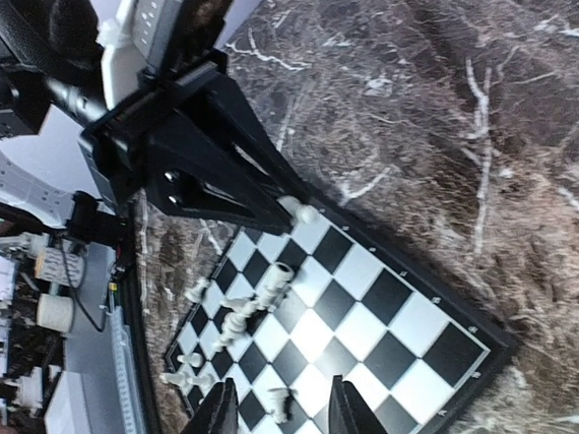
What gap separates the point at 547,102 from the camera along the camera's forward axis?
0.655 feet

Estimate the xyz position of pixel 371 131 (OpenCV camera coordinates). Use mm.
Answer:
(75, -78, 308)

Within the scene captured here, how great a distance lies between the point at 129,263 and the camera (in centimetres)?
57.9

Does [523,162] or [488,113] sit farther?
[488,113]

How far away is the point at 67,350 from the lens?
0.760 meters

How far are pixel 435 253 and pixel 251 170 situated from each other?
0.486 feet

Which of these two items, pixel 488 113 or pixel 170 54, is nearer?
pixel 170 54

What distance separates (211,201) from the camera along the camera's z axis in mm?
186

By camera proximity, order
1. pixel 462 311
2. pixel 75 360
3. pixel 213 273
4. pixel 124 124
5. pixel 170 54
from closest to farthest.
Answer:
pixel 170 54 < pixel 124 124 < pixel 462 311 < pixel 213 273 < pixel 75 360

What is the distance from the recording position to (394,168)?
0.279 m

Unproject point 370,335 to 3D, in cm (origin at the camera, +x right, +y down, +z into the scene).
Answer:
(5.7, 8.3, 23.1)

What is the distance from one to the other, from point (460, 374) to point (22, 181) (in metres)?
0.583

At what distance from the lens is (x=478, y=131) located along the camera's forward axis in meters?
0.235

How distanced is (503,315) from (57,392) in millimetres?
914

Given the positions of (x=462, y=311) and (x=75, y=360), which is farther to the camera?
(x=75, y=360)

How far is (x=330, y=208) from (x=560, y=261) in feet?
0.605

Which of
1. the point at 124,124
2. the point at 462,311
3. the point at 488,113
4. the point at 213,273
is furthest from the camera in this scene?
the point at 213,273

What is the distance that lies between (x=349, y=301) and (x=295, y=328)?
0.184 feet

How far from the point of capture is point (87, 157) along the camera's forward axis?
14.8 centimetres

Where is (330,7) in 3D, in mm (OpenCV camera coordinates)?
(57, -284, 413)

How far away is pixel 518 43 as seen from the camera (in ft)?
0.732

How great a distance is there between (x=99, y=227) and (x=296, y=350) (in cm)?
48.7

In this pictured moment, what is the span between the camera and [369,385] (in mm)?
219
